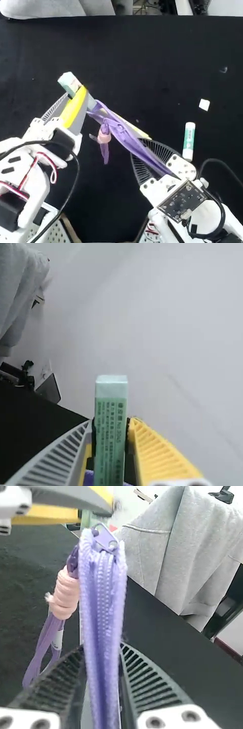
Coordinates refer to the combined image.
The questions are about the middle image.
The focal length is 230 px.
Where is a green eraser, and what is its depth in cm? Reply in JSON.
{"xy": [110, 431], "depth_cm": 12.3}
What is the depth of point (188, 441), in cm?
71.7
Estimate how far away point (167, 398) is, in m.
0.818
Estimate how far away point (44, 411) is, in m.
0.504
